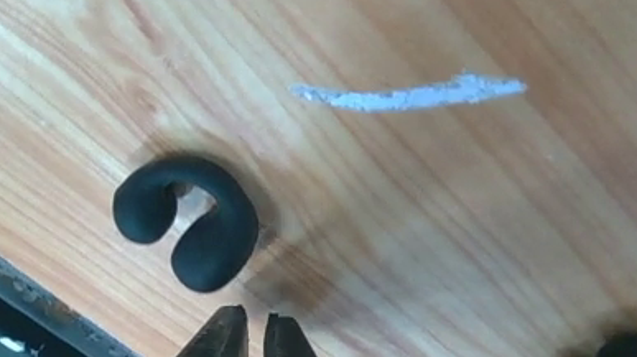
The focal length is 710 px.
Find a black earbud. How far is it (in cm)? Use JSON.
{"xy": [214, 245], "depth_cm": 13.4}
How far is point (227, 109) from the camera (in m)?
0.117
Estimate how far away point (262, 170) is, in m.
0.124
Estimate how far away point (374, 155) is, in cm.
11.4
